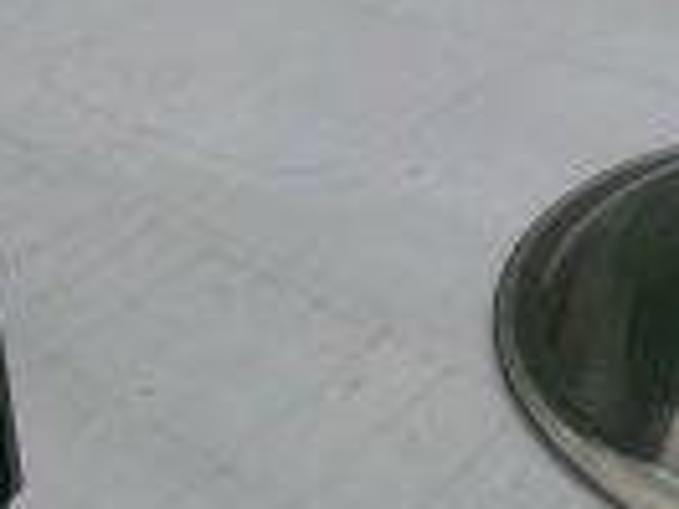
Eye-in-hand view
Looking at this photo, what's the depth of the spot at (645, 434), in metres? 0.202
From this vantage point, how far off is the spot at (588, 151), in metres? 0.290
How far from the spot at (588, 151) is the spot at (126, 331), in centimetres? 12.6
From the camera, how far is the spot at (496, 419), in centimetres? 21.9
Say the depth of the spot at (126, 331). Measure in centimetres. 25.7
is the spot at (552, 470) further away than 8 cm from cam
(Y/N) Y
